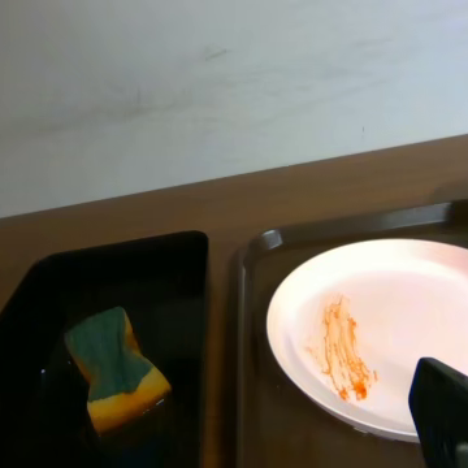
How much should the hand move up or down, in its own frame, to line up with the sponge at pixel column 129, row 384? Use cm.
down 14.4 cm
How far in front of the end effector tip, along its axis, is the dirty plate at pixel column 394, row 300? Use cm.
20.5 cm
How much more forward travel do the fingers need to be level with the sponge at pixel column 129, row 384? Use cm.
14.2 cm
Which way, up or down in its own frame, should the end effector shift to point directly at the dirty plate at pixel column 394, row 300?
down
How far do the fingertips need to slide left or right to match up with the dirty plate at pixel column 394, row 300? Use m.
right 0.148 m
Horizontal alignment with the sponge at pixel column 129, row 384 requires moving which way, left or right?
left
